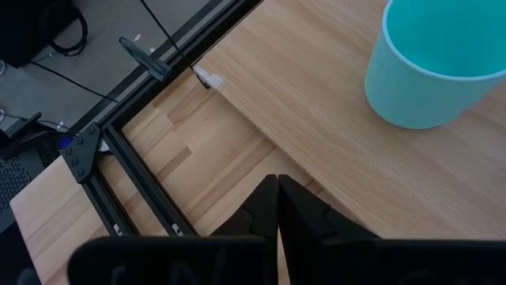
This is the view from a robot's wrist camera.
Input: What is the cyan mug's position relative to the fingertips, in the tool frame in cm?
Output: right: 14.8 cm / up: 4.7 cm / forward: 13.4 cm
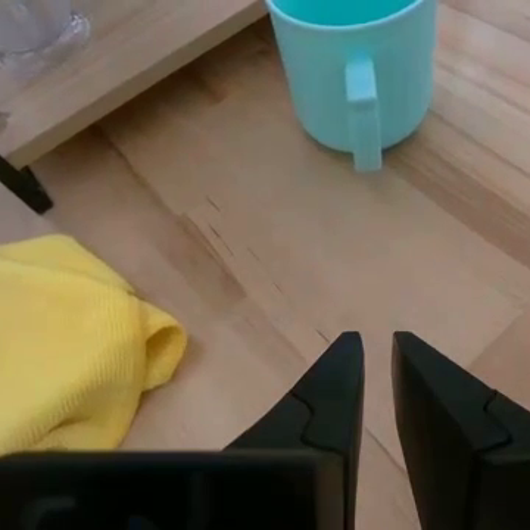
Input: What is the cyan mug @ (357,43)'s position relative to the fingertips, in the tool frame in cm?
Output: left: 0.2 cm / up: 7.5 cm / forward: 14.1 cm
